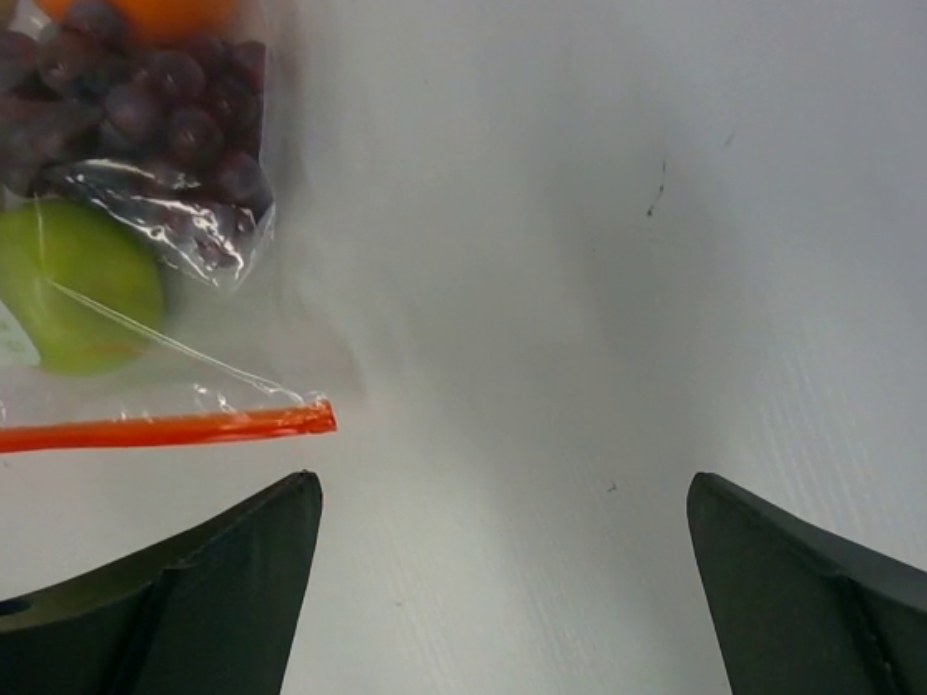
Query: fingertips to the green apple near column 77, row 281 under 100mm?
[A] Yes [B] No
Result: [B]
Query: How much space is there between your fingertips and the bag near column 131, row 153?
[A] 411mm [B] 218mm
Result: [B]
